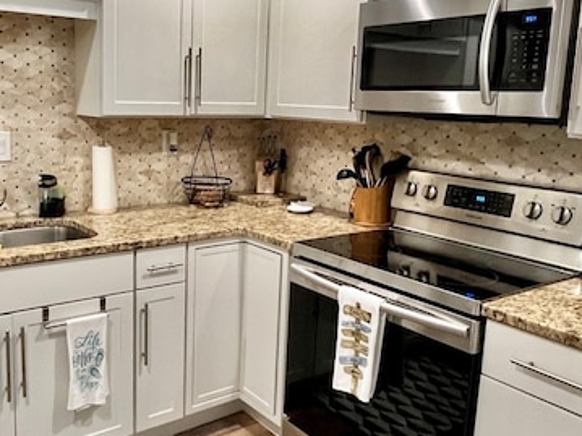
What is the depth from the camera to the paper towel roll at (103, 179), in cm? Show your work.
Edges: (105, 145), (103, 214)
Physical span across the view: about 31.2 cm
Apparent span = sqrt((105 - 103)^2 + (214 - 145)^2) = 69 px
Focal length: about 600 px
Depth = focal length * physical span / apparent span = 600 * 31.2 / 69 = 271.3 cm
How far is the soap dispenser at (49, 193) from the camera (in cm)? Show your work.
Edges: (51, 173), (51, 218)
Physical span across the view: about 19.7 cm
Apparent span = 218 - 173 = 45 px
Depth = focal length * physical span / apparent span = 600 * 19.7 / 45 = 262.7 cm
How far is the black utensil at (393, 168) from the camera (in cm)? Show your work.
Edges: (380, 180), (410, 156)
Physical span across the view: about 17.0 cm
Apparent span = sqrt((410 - 380)^2 + (180 - 156)^2) = 38 px
Depth = focal length * physical span / apparent span = 600 * 17.0 / 38 = 268.4 cm
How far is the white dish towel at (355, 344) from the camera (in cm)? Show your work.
Edges: (363, 290), (357, 399)
Physical span across the view: about 35.4 cm
Apparent span = sqrt((363 - 357)^2 + (399 - 290)^2) = 109 px
Depth = focal length * physical span / apparent span = 600 * 35.4 / 109 = 194.9 cm
